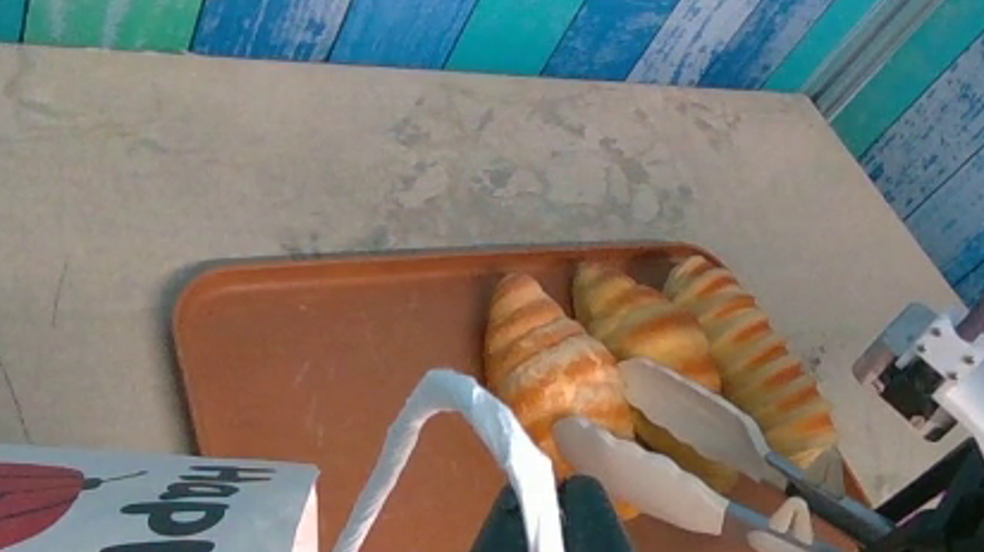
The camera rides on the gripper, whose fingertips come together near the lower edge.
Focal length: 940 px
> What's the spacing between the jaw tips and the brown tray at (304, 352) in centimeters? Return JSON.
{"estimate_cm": 38.1}
